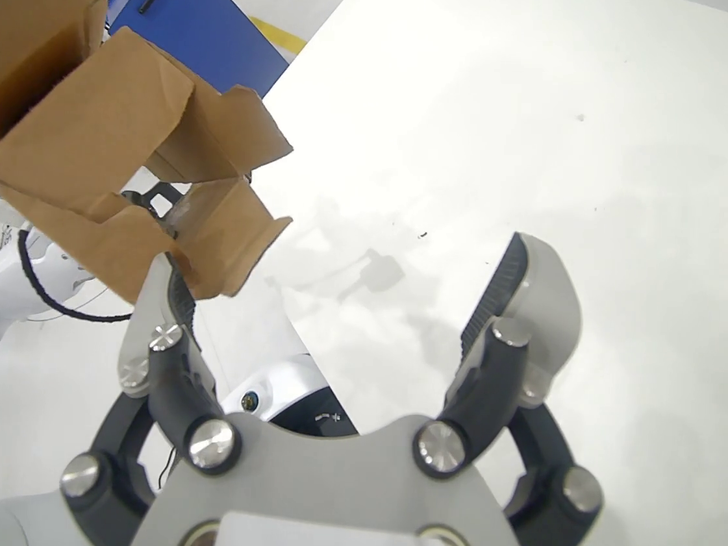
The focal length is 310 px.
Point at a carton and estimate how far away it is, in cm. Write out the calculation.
Location: (92, 152)
Edges: (33, 224), (173, 58)
Span in pixels = √((173 − 33)² + (224 − 58)²) = 217 px
True span ≈ 8.6 cm
Distance = focal length × true span / span in pixels = 310 × 8.6 / 217 = 12.3 cm
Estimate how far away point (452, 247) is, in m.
0.35
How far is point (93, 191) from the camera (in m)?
0.12
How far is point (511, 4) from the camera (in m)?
0.42
